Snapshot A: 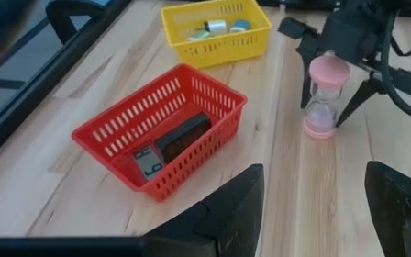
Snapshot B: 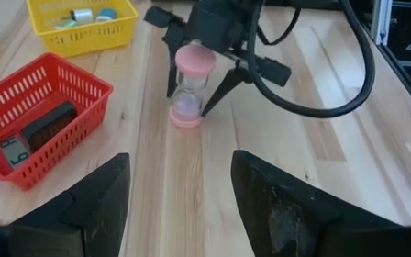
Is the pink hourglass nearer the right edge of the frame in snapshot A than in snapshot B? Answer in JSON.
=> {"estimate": "yes"}
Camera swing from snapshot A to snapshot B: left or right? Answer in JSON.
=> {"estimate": "right"}
